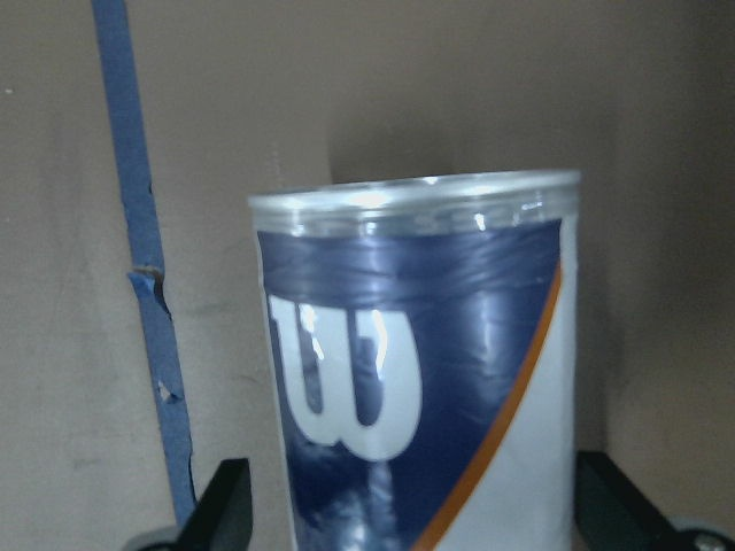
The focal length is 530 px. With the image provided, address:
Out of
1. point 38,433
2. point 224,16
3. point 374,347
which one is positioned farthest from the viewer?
point 38,433

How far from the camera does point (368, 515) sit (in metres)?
0.108

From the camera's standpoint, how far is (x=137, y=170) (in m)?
0.164

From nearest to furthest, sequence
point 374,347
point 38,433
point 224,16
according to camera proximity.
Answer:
point 374,347 → point 224,16 → point 38,433

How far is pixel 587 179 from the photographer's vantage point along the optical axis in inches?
6.47

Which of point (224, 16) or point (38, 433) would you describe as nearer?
point (224, 16)

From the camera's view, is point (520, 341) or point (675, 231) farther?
point (675, 231)

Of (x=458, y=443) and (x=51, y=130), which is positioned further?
(x=51, y=130)

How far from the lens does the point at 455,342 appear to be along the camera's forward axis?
0.329ft

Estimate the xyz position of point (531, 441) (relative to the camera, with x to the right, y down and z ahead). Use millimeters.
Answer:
(32, 35, 109)

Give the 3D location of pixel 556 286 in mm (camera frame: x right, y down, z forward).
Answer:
(37, 3, 108)

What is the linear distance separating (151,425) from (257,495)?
0.044 meters

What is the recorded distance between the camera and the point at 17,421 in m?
0.180

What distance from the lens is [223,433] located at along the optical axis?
0.181 m

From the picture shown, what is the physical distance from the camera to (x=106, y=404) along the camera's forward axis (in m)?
0.179

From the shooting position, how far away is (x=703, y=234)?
0.168 metres

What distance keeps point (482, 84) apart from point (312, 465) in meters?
0.118

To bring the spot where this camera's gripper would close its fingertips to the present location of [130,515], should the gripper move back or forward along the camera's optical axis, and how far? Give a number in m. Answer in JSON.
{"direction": "forward", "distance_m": 0.027}

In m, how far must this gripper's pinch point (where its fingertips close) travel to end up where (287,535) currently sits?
0.060

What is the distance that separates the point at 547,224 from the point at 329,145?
3.22 inches

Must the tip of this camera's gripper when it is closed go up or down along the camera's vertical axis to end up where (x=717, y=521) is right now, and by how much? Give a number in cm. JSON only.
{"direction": "down", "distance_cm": 2.9}

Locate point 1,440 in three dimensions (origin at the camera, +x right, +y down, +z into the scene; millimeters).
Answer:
(-128, 58, 182)

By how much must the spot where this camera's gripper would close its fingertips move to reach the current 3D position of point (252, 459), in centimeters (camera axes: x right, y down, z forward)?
(-5.3, 0.5, 2.3)

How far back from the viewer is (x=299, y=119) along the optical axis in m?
0.162

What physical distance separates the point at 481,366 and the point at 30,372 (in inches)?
6.14

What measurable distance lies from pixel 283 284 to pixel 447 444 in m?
0.046

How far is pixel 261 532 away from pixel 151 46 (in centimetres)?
16.4
